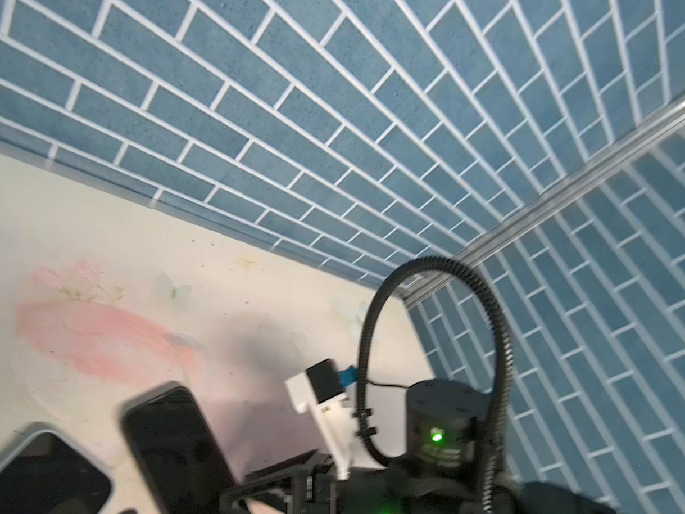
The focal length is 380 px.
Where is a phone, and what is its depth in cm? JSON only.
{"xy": [167, 433], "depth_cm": 34.4}
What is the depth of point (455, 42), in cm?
44.9
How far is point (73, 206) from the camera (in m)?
0.408
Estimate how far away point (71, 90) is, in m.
0.383
